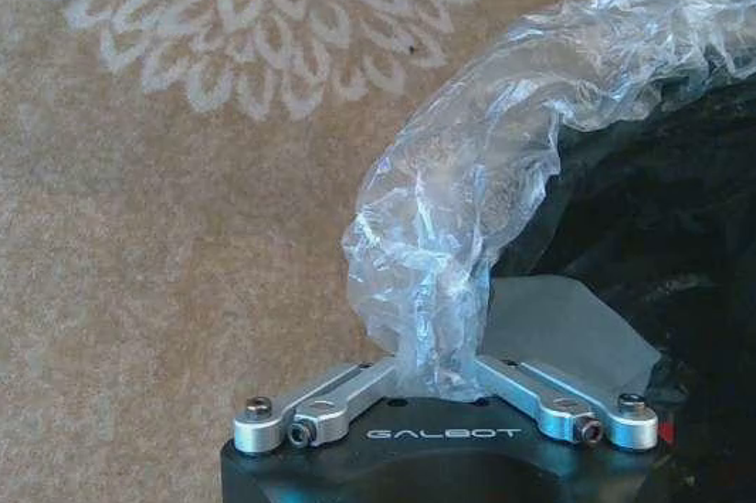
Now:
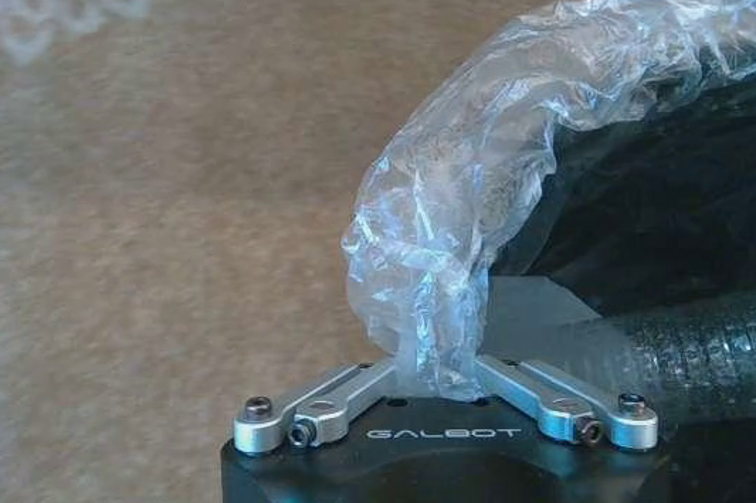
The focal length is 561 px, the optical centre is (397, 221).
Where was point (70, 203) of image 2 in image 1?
[315, 255]
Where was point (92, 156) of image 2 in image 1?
[340, 216]
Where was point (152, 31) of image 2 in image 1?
[405, 108]
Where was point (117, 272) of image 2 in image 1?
[345, 329]
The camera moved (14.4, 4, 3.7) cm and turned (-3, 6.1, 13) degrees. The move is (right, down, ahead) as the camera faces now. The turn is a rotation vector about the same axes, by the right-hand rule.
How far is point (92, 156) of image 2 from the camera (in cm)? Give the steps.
In image 1: (340, 216)
Lens distortion: small
With the camera's turn undone = (340, 216) rotated by (3, -6.1, -13) degrees = (276, 207)
Disparity in x = 276 - 92 = 184 px
Pixels from centre = 276 - 397 = -121 px
Depth = (focal length * move right - pixels from centre * move ahead) / disparity = (561 * 14.4 - (-121) * 3.7) / 184 = (8078.4 - (-447.7)) / 184 = 8526.1 / 184 = 46.3 cm
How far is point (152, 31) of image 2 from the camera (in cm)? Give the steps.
In image 1: (405, 108)
Lens distortion: small
With the camera's turn undone = (405, 108) rotated by (3, -6.1, -13) degrees = (316, 84)
Disparity in x = 316 - 152 = 164 px
Pixels from centre = 316 - 397 = -81 px
Depth = (focal length * move right - pixels from centre * move ahead) / disparity = (561 * 14.4 - (-81) * 3.7) / 164 = (8078.4 - (-299.7)) / 164 = 8378.1 / 164 = 51.1 cm
